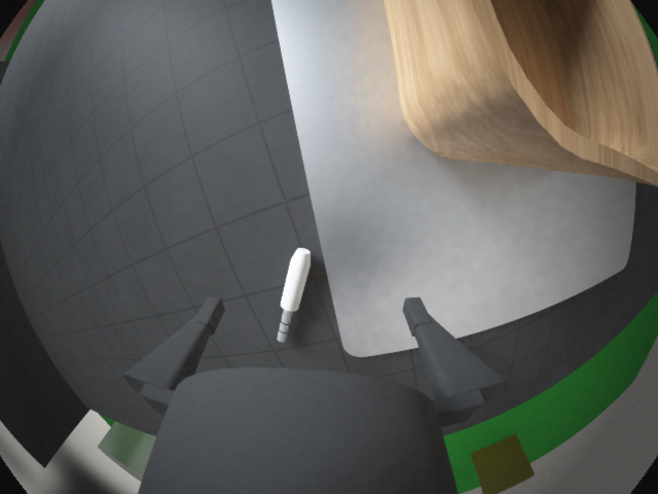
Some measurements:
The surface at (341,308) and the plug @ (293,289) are 3 cm apart.
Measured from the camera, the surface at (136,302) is 17 cm away.
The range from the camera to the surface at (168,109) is 12 cm.
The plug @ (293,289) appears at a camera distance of 14 cm.
